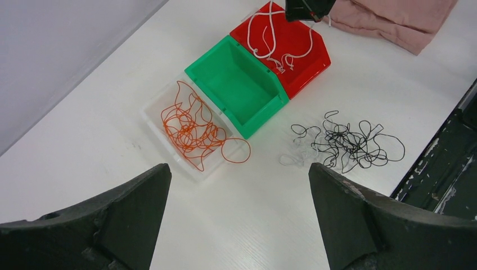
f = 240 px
[request] Down or up in the picture: which way must the green plastic bin seen at <239, 84> go to end up at the red plastic bin seen at <292, 32>?
[reply] up
[request] Is the red plastic bin seen at <292, 32> to the left or right of the gripper in the image?
[reply] right
